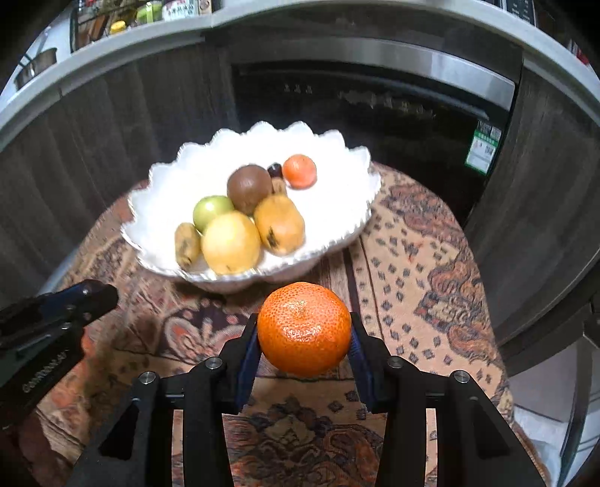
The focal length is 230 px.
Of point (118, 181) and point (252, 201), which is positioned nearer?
point (252, 201)

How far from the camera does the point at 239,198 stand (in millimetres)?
244

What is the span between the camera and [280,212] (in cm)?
21.9

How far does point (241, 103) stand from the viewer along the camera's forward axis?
483 mm

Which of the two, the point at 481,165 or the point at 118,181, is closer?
the point at 481,165

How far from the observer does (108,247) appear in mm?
257

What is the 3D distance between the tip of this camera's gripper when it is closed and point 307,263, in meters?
0.048

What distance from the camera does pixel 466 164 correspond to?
296 millimetres

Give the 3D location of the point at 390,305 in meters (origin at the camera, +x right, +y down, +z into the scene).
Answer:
(0.080, 0.044, 0.198)

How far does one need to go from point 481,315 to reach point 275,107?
540mm

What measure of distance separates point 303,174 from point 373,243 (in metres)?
0.124

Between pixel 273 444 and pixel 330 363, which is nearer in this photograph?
pixel 330 363

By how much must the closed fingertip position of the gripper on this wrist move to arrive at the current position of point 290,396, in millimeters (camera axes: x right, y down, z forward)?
(-11, 69, 24)

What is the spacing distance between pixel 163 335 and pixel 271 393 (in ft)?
0.379

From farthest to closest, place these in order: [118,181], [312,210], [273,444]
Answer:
[118,181]
[312,210]
[273,444]

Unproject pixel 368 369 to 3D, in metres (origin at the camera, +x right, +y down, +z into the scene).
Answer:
(0.023, 0.040, 0.074)

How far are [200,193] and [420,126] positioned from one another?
36.5 cm

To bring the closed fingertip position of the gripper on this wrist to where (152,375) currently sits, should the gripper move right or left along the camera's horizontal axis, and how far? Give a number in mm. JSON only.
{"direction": "left", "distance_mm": 56}

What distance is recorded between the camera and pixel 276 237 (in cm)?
20.6

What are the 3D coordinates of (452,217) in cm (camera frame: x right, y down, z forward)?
(20.9, -5.7, 27.2)

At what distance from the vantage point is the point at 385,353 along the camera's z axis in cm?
8.3

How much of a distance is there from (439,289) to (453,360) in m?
0.074

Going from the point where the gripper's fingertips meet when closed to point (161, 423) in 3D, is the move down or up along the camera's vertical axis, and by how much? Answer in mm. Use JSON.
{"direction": "down", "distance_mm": 17}

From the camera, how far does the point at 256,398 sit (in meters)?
0.152

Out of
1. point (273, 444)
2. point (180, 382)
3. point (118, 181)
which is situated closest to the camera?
point (180, 382)

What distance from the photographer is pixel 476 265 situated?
0.735ft

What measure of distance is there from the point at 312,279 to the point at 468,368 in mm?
174
